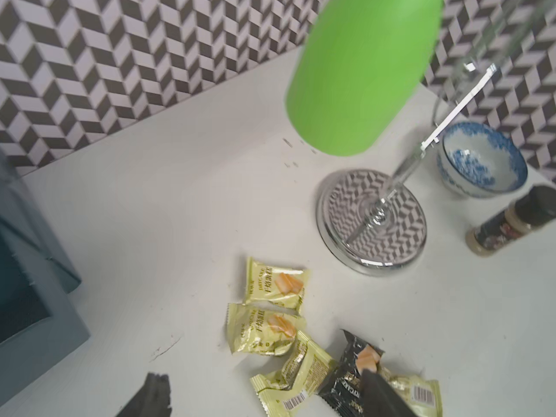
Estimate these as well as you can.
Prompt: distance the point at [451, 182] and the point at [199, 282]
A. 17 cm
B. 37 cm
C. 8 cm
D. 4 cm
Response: B.

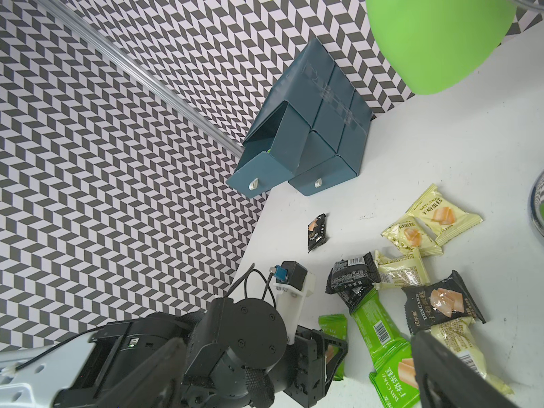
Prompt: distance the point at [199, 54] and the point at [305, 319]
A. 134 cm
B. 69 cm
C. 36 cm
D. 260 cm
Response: B.

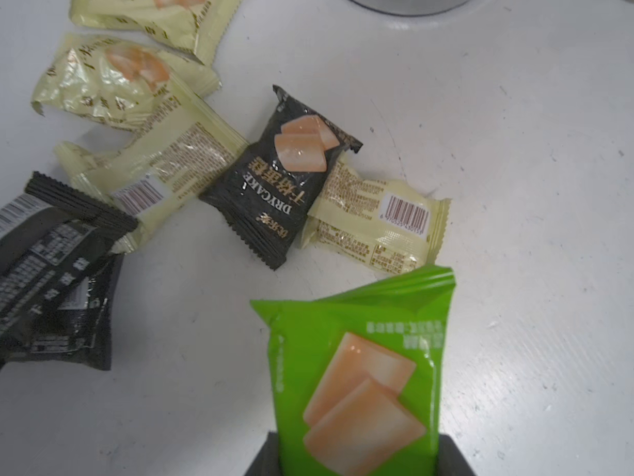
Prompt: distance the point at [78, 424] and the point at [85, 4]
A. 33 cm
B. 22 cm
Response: B.

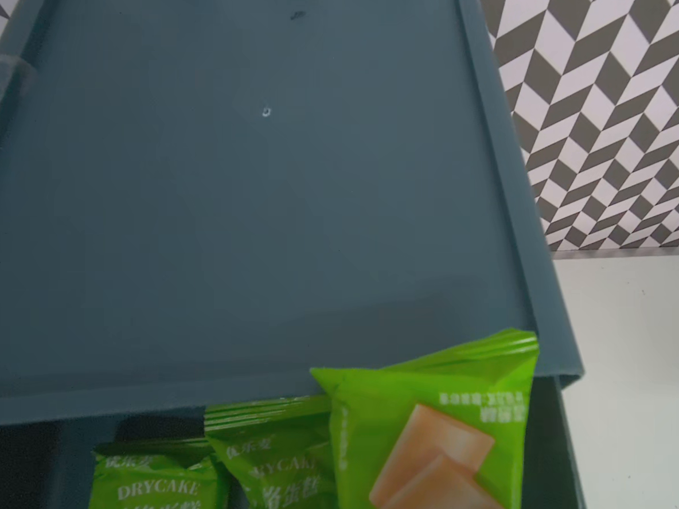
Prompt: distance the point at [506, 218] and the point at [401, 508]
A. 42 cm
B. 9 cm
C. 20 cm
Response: B.

